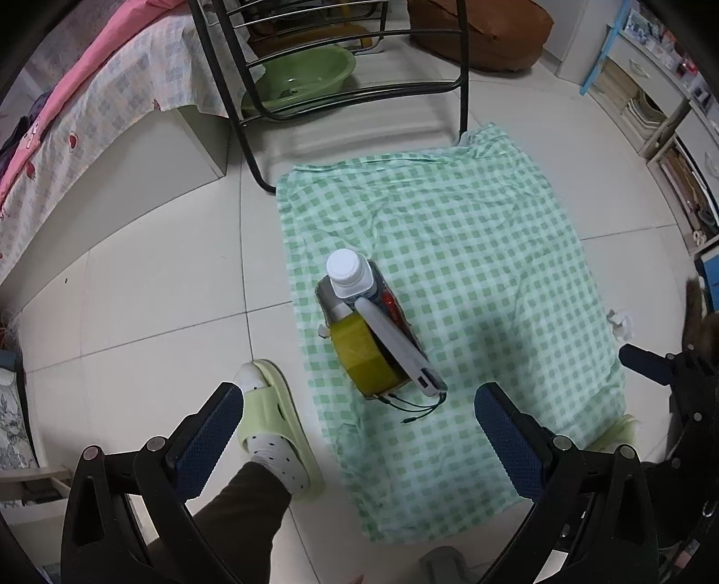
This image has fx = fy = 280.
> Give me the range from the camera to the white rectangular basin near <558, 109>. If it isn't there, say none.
none
> Depth to the green checked cloth near <472, 252>, please. If it isn't there, say none.
Looking through the camera, the green checked cloth near <472, 252> is about 46.4 cm away.
> Compute the depth of the point at <393, 255> in camera coordinates.
The scene depth at the point at <393, 255> is 47.1 cm.
> Tell me how far into the scene the green slipper near <279, 427> sits, measured from the camera. If it isn't there, say none.
The scene depth at the green slipper near <279, 427> is 36.1 cm.
> How far back from the lens is the yellow tape roll? If it isn't there, say none.
The yellow tape roll appears at a camera distance of 31.8 cm.
> From this vantage point, how far off is the white-capped bottle? If it isn't there, say none.
In this image, the depth of the white-capped bottle is roughly 29.2 cm.
> Give me the range from the camera to the point at <313, 180>.
In this image, the depth of the point at <313, 180> is roughly 49.4 cm.
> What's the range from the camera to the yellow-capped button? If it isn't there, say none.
none
